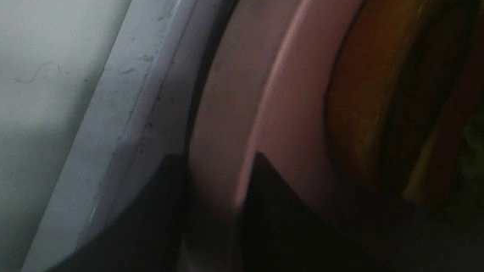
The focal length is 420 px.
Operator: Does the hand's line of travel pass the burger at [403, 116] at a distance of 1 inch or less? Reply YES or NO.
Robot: NO.
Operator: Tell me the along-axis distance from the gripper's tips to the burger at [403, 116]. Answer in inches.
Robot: Around 1.2 inches.
